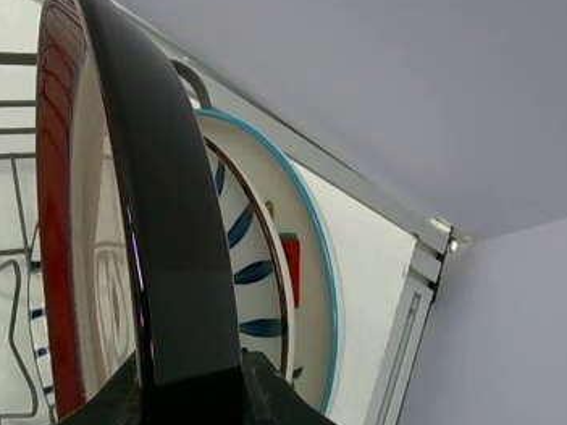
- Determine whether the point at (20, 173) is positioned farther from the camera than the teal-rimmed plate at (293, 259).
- Yes
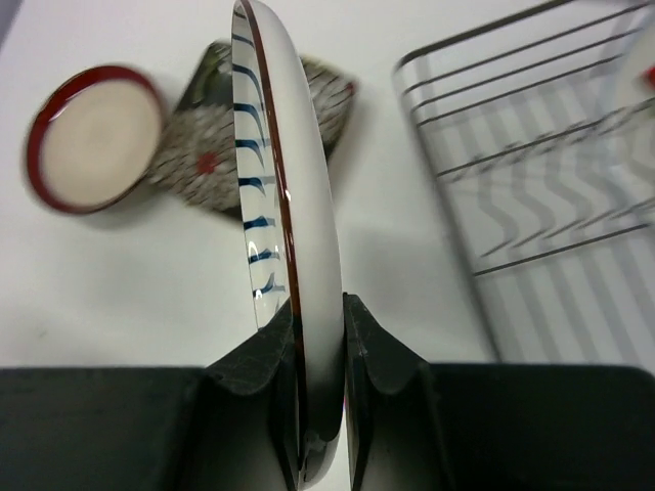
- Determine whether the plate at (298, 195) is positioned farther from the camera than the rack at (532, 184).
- No
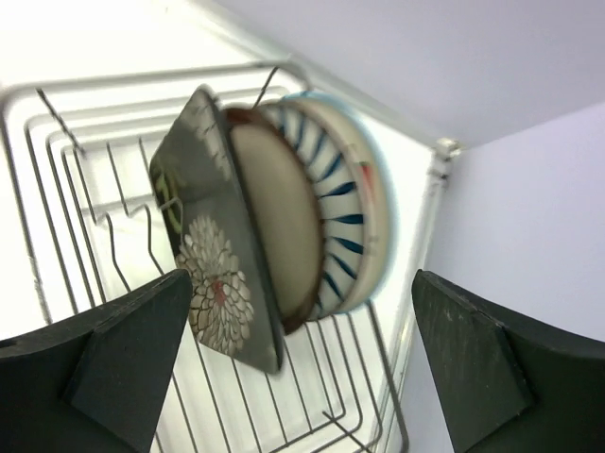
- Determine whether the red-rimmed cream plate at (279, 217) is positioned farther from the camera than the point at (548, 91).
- No
